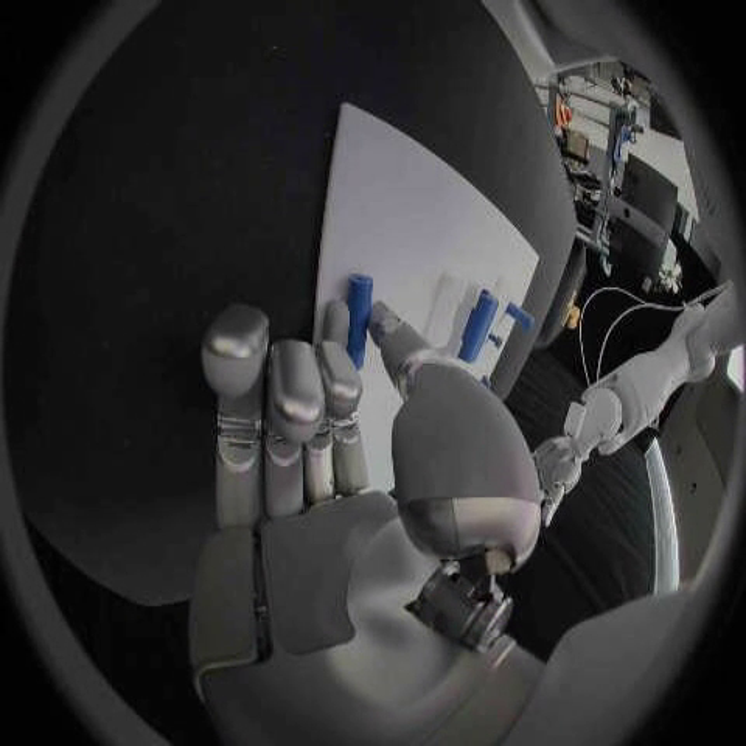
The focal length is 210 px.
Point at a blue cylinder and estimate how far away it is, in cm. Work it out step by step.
Pixel: (482, 314)
Edge pixels: (465, 359), (491, 294)
Span in the image = √((491 - 465)² + (359 - 294)²) = 70 px
True span ≈ 5.9 cm
Distance = focal length × true span / span in the image = 210 × 5.9 / 70 = 17.7 cm
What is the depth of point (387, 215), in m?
0.112
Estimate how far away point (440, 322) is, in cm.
19.2
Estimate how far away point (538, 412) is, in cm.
130.9
